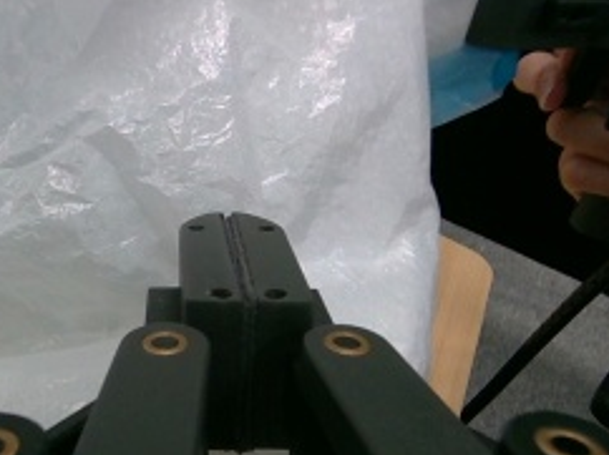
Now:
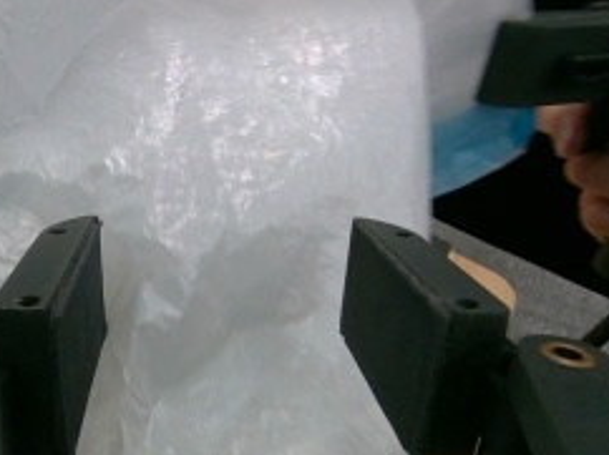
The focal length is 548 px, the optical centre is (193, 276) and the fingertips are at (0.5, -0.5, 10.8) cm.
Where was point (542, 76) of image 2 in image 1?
[528, 18]
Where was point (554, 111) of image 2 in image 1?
[537, 68]
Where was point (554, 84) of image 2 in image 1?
[540, 27]
